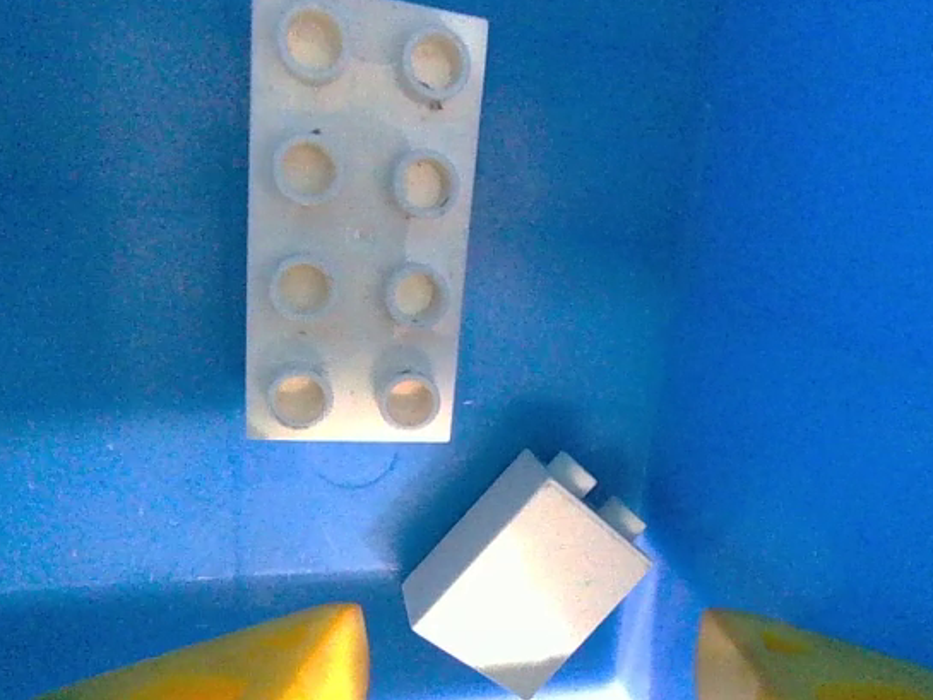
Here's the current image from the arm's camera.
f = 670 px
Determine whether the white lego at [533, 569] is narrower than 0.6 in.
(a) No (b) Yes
a
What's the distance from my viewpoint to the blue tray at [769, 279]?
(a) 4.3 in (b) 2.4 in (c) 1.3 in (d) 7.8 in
a
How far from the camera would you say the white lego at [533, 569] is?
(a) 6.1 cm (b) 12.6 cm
b
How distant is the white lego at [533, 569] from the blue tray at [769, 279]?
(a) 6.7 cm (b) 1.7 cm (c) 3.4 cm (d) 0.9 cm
a
